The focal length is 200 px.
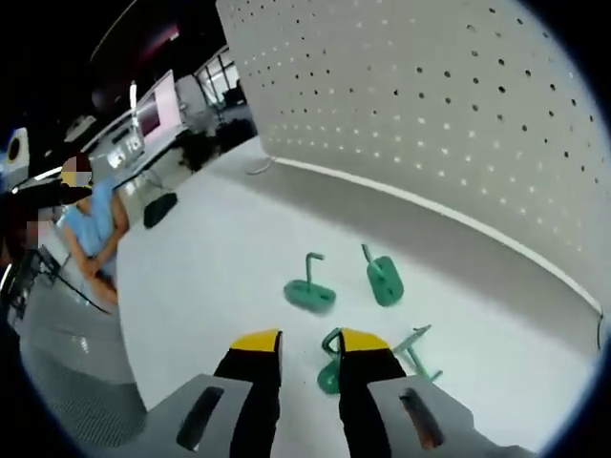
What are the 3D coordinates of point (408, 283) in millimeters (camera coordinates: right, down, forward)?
(84, 40, 153)

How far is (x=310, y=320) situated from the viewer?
0.500ft

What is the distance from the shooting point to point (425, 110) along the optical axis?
136 mm

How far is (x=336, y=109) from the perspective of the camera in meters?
0.204

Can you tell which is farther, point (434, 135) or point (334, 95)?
point (334, 95)

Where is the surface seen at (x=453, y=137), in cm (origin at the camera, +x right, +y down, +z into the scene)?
(13.2, -9.0, 13.4)

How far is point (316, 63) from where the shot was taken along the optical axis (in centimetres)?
16.8

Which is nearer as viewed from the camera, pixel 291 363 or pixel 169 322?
pixel 291 363

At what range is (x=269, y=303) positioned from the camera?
0.170m

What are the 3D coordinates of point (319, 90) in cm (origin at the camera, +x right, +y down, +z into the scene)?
(1.2, -17.5, 19.7)

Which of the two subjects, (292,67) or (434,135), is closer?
(434,135)

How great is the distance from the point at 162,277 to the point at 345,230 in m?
0.248

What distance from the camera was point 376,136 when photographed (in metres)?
0.197

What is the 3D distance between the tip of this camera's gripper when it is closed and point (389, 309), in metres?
0.055

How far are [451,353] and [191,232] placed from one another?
13.66 inches

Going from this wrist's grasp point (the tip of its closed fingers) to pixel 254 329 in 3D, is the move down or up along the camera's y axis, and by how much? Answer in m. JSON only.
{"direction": "down", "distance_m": 0.024}

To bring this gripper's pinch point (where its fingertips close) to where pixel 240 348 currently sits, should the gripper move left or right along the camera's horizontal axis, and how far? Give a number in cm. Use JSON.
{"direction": "left", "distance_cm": 4.3}

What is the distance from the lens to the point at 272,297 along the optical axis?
6.87 inches

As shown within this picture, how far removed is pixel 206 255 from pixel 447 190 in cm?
29.0

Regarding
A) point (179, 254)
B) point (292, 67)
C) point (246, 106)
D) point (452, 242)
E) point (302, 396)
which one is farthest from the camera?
point (246, 106)

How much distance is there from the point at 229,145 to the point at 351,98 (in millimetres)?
2668

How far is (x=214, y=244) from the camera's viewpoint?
24.2 cm

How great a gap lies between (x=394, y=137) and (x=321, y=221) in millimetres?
124

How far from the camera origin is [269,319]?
0.524 feet

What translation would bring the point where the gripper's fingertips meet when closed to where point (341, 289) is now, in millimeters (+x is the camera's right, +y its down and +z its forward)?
(16, -10, 38)

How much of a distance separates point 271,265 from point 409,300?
0.132 meters

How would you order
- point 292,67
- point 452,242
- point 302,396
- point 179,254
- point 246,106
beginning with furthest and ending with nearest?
point 246,106
point 179,254
point 292,67
point 452,242
point 302,396
